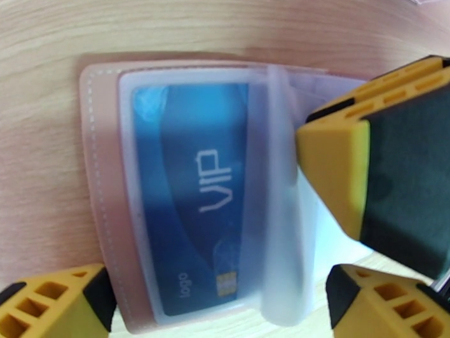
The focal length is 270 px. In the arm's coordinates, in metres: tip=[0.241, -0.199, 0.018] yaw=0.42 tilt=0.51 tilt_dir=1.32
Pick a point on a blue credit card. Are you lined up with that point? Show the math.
Blue credit card: at (189, 126)
Where the gripper would land: (215, 271)
Gap right in the image: about -0.009 m
Gap up in the image: about 0.056 m
Image right, in the arm's axes = (cos(yaw), sin(yaw)) = (cos(0.42), sin(0.42)) = (0.913, 0.408)
Image up, in the arm's axes = (-sin(yaw), cos(yaw)) = (-0.408, 0.913)
Move = gap right * image right + gap up * image up = -0.009 * (0.913, 0.408) + 0.056 * (-0.408, 0.913) = (-0.031, 0.047) m
Goal = tip + move = (0.241, -0.199) + (-0.031, 0.047) = (0.210, -0.152) m
Distance to move = sqrt((-0.031)^2 + 0.047^2) = 0.056 m
Lined up (within 0.02 m)? 0.056 >= 0.02, so no
